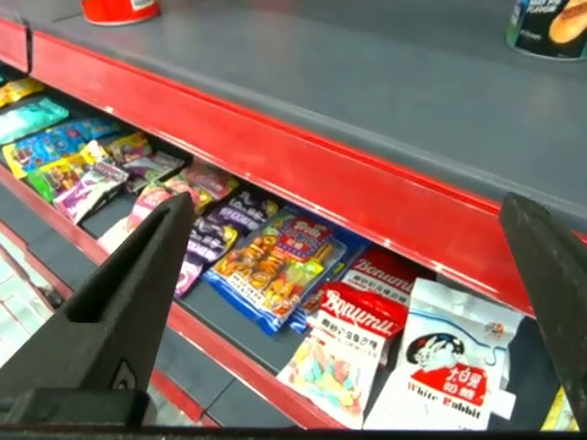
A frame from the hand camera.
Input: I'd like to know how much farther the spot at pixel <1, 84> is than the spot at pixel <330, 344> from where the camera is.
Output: 71.7 centimetres.
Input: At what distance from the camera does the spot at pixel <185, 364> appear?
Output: 102.0 centimetres.
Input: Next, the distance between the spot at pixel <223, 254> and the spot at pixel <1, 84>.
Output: 104.9 centimetres.
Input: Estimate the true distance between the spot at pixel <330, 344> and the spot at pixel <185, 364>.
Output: 60.1 centimetres.
